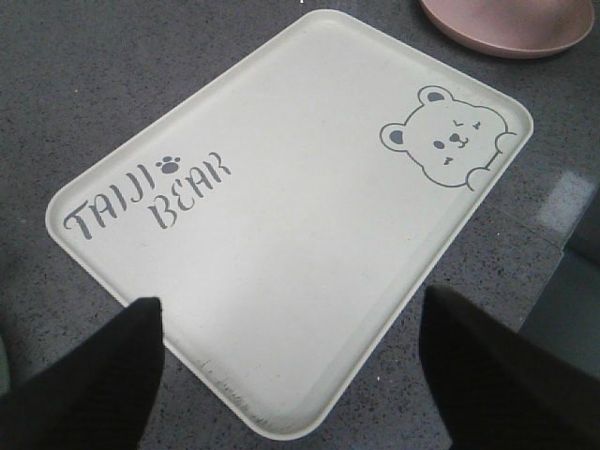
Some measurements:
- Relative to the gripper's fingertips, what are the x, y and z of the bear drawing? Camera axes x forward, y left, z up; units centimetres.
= (31.4, -15.1, 9.4)
